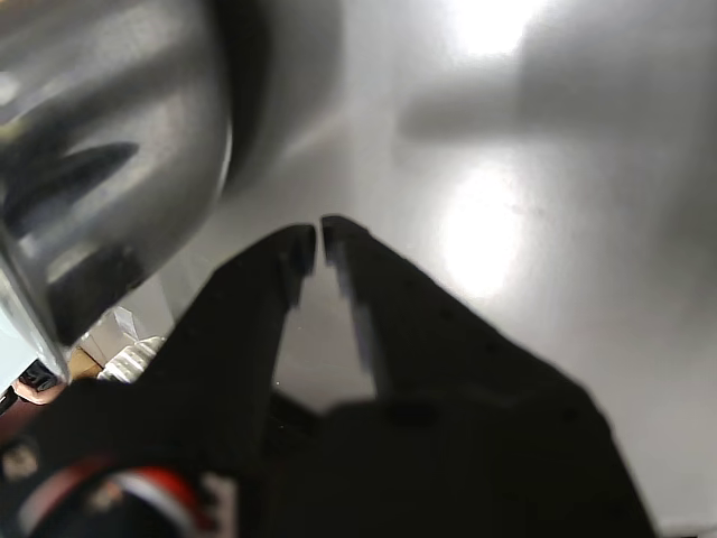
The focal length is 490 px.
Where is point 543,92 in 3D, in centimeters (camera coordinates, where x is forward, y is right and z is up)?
(10.2, 4.8, 4.3)

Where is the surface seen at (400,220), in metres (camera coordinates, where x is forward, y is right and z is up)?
(0.157, 0.017, 0.017)

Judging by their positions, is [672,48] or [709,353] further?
[709,353]

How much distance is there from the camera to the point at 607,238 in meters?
0.116

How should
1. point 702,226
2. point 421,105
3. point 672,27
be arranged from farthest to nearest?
point 421,105 > point 702,226 > point 672,27

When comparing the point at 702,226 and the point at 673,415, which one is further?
the point at 673,415

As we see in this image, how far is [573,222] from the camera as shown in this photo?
12.0cm

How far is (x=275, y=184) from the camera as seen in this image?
18.2cm

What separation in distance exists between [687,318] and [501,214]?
0.221 feet

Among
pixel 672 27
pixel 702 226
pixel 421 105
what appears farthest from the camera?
pixel 421 105

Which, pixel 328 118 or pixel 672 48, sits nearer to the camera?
pixel 672 48

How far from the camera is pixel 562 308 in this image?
140 mm

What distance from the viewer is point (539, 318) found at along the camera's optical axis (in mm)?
148

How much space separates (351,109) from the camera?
0.458 feet

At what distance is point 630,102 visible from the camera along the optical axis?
9.0 centimetres

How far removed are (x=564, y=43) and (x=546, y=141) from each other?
0.091ft

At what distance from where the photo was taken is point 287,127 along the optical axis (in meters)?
0.159

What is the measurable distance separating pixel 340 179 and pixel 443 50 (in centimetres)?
6.2

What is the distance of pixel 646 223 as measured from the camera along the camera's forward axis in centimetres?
10.5

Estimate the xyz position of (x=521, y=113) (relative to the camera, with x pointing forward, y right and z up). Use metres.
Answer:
(0.110, 0.044, 0.040)

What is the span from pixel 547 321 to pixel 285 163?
0.349ft

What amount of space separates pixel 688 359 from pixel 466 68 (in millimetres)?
111
